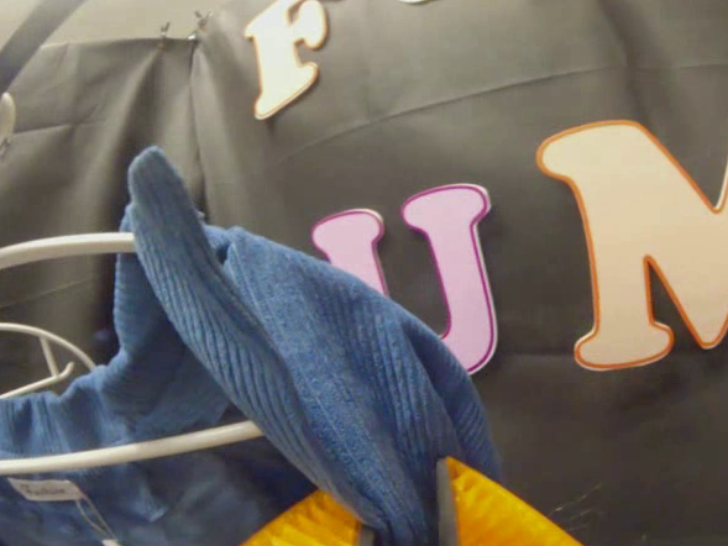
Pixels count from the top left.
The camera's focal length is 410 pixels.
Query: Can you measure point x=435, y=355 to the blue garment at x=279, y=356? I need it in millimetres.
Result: Best guess: 63 mm.
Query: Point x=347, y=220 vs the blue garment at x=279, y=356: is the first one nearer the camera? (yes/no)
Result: No
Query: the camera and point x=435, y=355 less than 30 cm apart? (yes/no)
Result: Yes
